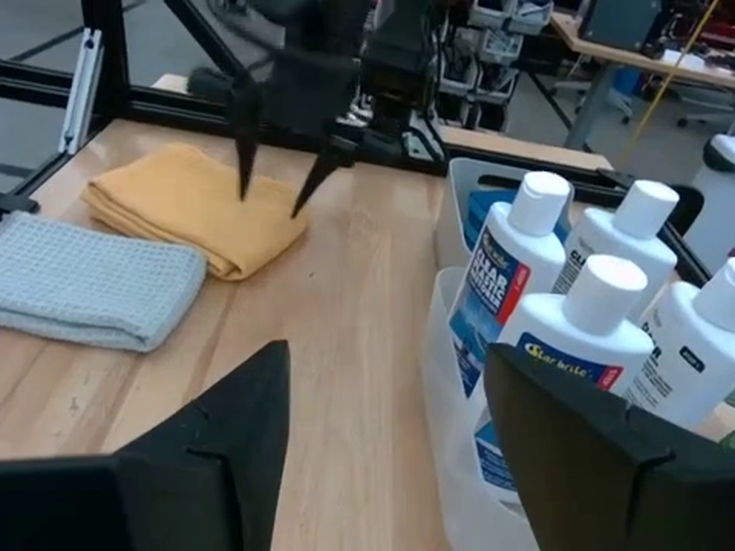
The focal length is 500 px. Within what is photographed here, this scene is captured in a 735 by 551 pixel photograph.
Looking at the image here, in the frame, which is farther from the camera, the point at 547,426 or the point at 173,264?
the point at 173,264

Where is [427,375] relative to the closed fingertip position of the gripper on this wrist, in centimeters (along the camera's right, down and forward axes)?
(4.0, 5.7, 27.2)

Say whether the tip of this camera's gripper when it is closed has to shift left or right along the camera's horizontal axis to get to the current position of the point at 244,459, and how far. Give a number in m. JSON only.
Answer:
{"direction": "left", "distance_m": 0.023}

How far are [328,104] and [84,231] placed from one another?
24.6 cm

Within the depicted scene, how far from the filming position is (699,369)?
0.257 m

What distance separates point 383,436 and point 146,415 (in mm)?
161

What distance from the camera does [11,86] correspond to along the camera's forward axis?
0.626m

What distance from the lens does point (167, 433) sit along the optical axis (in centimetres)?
6.3

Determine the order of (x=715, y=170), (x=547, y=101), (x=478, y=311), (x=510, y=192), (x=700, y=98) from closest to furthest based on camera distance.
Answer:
(x=478, y=311) → (x=510, y=192) → (x=715, y=170) → (x=547, y=101) → (x=700, y=98)

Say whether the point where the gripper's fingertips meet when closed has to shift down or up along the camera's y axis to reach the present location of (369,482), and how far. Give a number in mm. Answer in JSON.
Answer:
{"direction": "down", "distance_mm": 114}

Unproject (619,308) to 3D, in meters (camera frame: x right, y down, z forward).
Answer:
(0.113, 0.015, 0.226)

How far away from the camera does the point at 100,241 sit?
420 millimetres

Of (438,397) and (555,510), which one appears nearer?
(555,510)

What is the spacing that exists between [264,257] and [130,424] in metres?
0.184

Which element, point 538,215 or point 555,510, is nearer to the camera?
point 555,510

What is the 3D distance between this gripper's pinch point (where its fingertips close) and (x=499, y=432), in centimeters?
2.5

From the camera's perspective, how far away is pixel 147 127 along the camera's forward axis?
63.7 cm

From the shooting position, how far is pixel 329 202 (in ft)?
1.895

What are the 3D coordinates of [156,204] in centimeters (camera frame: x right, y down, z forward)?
(-19.8, -6.7, 45.8)

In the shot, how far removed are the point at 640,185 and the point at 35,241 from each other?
0.452 m

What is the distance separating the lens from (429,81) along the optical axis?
0.613 m

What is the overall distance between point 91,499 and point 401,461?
0.323 m

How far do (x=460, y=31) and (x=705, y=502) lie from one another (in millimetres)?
2343

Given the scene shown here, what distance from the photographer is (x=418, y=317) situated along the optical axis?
0.452m

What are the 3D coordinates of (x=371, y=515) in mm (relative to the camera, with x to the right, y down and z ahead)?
(2, 147, 302)

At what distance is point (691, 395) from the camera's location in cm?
26.2

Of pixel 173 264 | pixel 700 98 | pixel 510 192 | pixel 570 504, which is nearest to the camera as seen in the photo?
pixel 570 504
